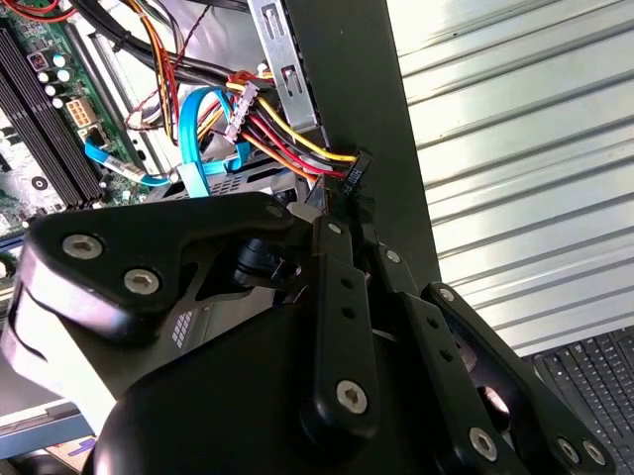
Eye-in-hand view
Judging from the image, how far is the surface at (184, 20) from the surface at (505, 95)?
26.6 centimetres
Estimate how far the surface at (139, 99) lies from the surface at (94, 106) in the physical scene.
3.3 centimetres
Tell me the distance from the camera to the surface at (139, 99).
30.7 centimetres
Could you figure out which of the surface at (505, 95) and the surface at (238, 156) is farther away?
the surface at (505, 95)
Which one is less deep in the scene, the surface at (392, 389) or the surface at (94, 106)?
the surface at (392, 389)
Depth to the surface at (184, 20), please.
28.6 centimetres
